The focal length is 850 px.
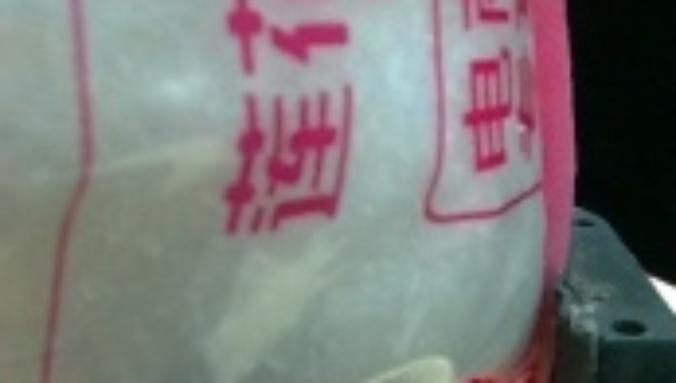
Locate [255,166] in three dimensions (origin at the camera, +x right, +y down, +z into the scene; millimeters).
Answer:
(-6, -2, 64)

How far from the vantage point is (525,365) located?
8.6 centimetres

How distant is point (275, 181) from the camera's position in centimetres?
6.5

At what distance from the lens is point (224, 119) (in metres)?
0.062

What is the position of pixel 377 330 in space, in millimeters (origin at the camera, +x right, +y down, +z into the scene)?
(3, 12, 73)

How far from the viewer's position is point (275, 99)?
6.4 cm

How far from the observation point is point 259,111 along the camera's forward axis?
0.209 feet

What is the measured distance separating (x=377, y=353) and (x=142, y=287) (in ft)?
0.071

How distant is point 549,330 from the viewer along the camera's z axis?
0.085m

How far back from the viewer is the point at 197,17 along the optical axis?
0.061 m

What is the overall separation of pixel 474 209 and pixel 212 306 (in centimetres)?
2.5

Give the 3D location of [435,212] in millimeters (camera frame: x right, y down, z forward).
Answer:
(9, 2, 73)

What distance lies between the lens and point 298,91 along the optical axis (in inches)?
2.56

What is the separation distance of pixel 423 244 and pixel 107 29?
0.103 ft

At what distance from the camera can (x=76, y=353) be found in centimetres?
6.3
